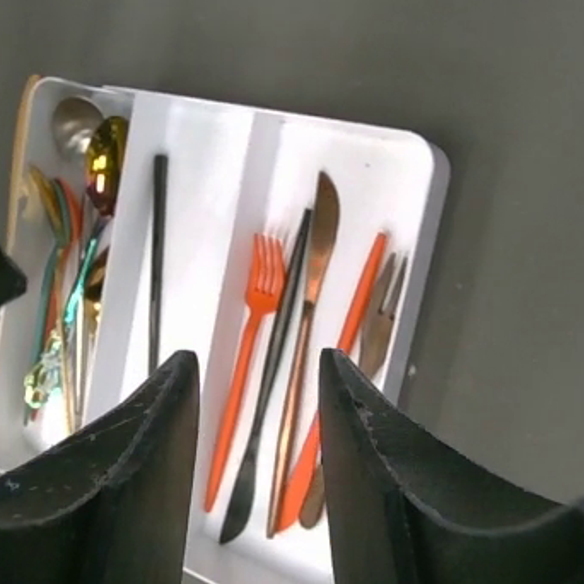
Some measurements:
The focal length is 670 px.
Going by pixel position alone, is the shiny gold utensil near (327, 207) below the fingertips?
no
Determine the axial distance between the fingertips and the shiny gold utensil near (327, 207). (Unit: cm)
18.6
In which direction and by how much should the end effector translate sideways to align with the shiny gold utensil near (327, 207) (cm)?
3.3 to the right
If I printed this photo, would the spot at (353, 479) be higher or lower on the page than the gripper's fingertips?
lower
